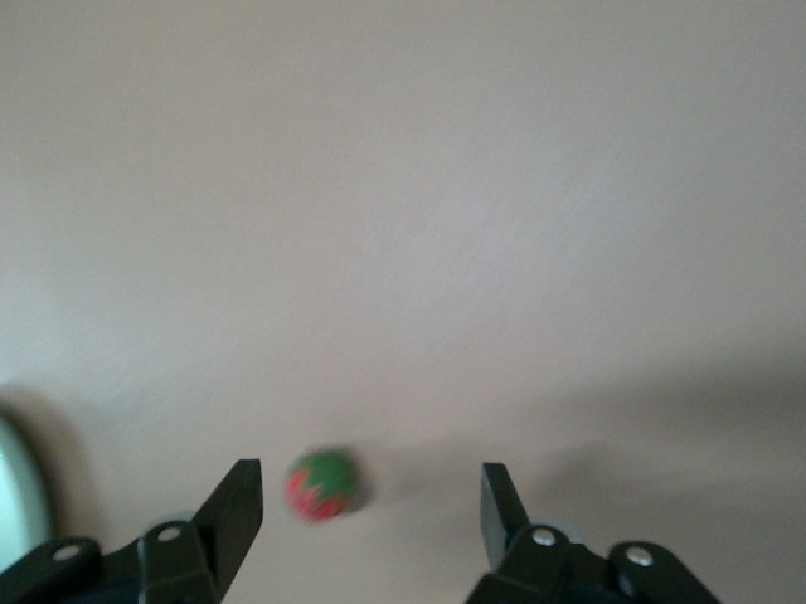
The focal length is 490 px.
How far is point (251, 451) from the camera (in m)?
0.265
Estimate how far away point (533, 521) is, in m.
0.205
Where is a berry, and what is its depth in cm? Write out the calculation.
Location: (323, 486)
Opposite edges: (286, 496), (359, 472)
Size in pixels = sqrt((359 - 286)**2 + (496 - 472)**2) = 77 px
True size ~ 3.6 cm
Distance = focal length * true size / size in pixels = 490 * 3.6 / 77 = 22.9 cm
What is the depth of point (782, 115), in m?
0.170
